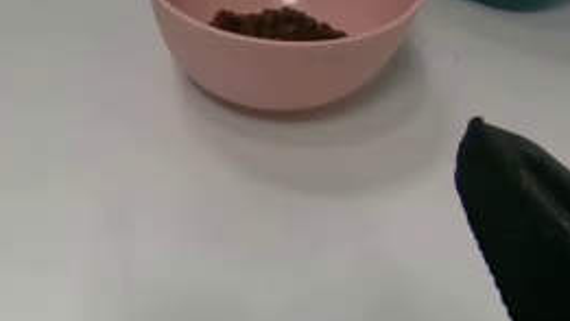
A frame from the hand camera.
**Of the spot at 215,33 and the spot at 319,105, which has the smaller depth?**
spot at 215,33

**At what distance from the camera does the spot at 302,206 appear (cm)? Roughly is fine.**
35

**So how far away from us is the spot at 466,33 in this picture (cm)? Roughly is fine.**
47

